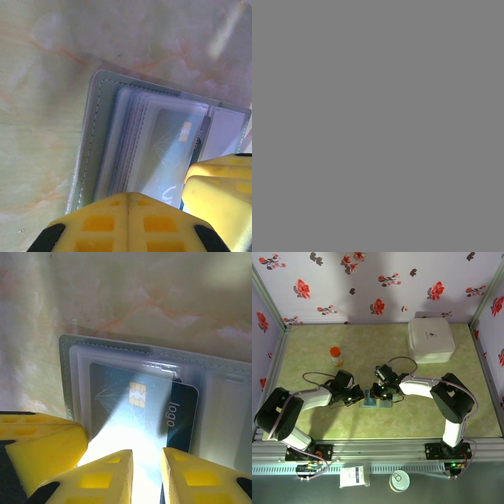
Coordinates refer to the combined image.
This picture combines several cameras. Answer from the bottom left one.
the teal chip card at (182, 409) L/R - Right
